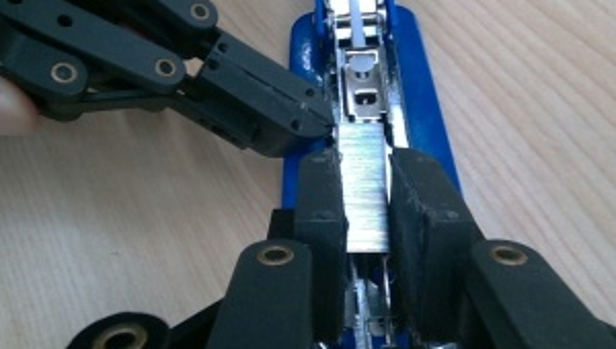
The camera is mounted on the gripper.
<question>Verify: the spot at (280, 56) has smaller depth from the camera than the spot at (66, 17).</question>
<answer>no</answer>
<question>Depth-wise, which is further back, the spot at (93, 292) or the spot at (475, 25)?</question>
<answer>spot at (475, 25)</answer>
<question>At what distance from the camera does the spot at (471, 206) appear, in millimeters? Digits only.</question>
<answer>144</answer>
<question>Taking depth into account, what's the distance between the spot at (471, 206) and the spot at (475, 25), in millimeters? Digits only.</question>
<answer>76</answer>
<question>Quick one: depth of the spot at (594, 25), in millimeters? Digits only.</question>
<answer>167</answer>
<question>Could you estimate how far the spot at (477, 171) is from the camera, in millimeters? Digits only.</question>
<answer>149</answer>
